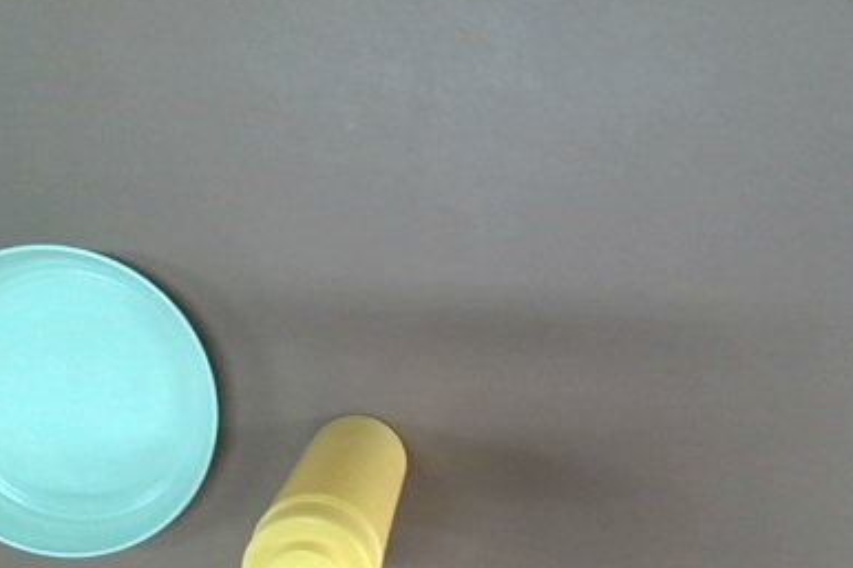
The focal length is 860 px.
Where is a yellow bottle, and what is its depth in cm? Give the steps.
Location: (314, 553)
Opposite edges: (274, 500), (382, 549)
Span in pixels = sqrt((382 - 274)**2 + (549 - 500)**2) = 119 px
True span ~ 5.7 cm
Distance = focal length * true span / span in pixels = 860 * 5.7 / 119 = 41.2 cm
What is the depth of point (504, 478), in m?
0.554
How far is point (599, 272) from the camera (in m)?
0.528
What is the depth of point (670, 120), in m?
0.510
